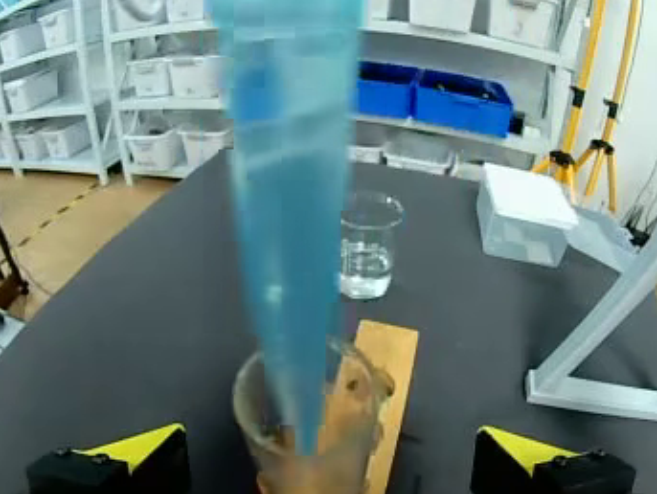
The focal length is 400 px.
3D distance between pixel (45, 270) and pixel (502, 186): 6.5 ft.
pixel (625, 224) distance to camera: 6.7 ft.
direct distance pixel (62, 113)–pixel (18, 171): 3.0 ft.
